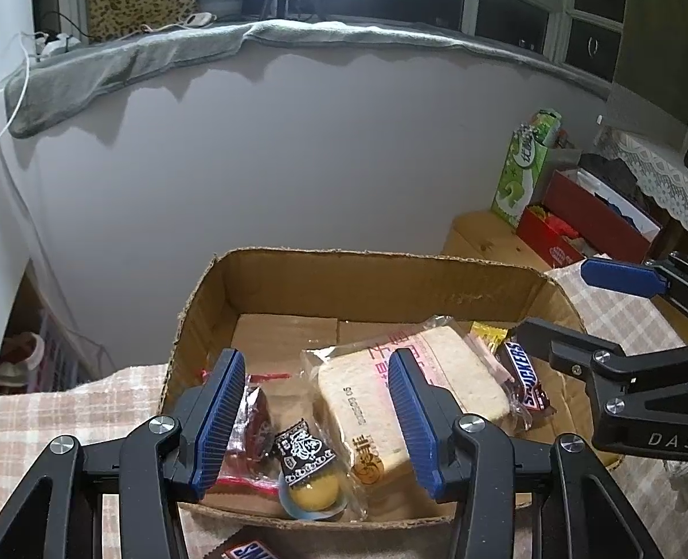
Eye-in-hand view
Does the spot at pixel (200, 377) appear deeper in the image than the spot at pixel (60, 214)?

no

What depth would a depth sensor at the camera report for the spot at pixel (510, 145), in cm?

The spot at pixel (510, 145) sits about 79.2cm away.

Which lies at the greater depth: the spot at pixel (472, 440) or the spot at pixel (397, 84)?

That would be the spot at pixel (397, 84).

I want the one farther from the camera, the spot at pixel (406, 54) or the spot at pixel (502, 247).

That would be the spot at pixel (502, 247).

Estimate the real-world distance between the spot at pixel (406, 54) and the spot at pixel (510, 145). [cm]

approx 40.7cm

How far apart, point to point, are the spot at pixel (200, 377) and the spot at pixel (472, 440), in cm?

Looks like 17.2cm.

